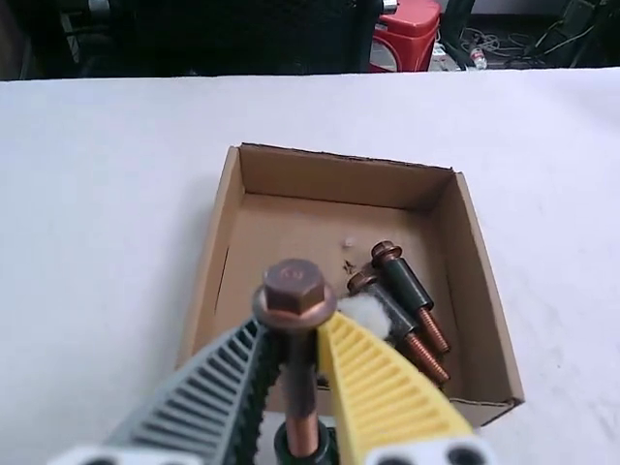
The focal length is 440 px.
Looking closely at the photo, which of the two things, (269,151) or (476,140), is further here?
(476,140)

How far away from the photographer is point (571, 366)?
0.275 meters

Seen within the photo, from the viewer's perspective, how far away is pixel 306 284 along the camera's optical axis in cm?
11.6

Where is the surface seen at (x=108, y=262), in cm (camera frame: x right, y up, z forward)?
(-13.7, -1.9, 29.6)

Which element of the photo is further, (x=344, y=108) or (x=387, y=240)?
(x=344, y=108)

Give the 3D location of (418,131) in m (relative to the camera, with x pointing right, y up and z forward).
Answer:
(0.103, 0.099, 0.422)

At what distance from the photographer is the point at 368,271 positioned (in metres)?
0.288

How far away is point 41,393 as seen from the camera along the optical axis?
0.788 feet

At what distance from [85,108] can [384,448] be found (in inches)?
16.66

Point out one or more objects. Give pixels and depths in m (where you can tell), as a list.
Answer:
- small white tuft [363, 312]
- bolt [294, 292]: 0.114 m

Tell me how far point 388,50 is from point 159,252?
1.307 meters

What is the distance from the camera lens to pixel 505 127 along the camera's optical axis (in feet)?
1.470

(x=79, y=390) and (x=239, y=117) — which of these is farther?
(x=239, y=117)

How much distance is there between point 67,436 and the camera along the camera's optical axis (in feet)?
0.747

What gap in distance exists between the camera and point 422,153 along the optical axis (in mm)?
399

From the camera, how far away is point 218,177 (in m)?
0.357

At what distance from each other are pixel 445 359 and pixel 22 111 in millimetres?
407

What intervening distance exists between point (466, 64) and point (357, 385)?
2.061 meters
